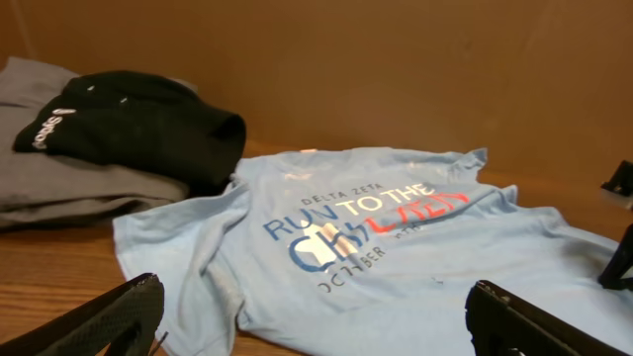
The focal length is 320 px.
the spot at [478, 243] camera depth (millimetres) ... 431
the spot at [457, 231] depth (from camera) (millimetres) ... 443
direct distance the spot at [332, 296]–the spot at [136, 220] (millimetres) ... 214
